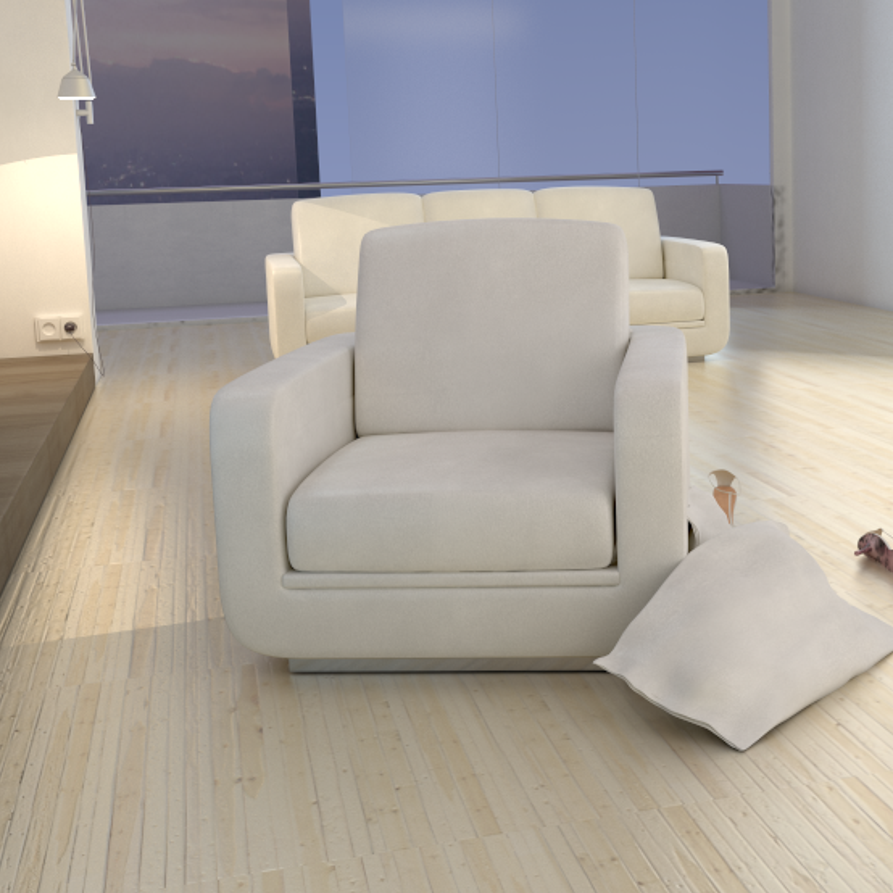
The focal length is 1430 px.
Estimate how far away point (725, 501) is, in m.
3.747
